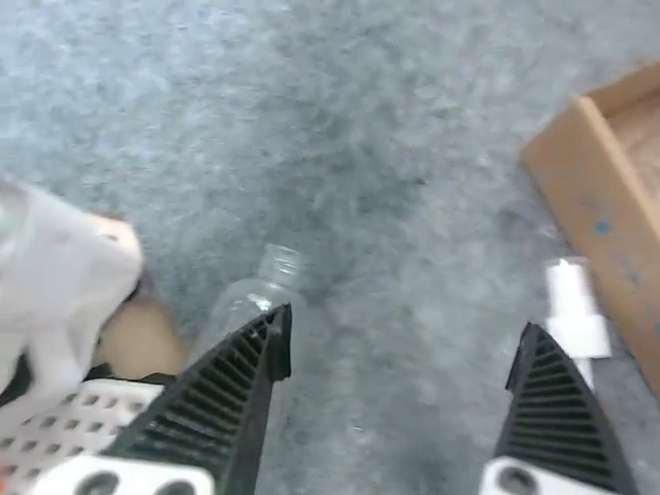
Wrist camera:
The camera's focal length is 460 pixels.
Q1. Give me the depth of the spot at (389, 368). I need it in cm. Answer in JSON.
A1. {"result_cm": 20.5}

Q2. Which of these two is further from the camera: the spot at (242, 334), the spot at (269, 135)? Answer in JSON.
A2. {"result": "spot at (269, 135)"}

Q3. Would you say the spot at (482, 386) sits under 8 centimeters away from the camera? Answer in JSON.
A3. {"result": false}

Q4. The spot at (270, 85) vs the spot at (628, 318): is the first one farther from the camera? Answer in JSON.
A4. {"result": true}

